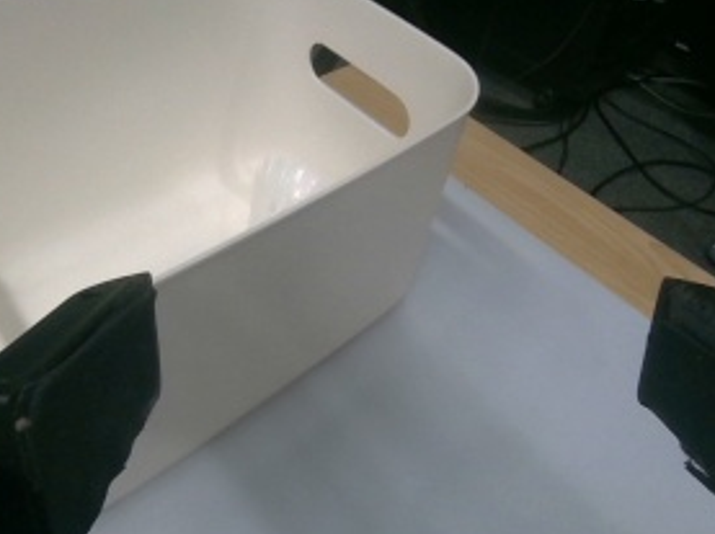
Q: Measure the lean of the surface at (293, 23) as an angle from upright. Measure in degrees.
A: 2
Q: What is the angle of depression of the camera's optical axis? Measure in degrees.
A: 50
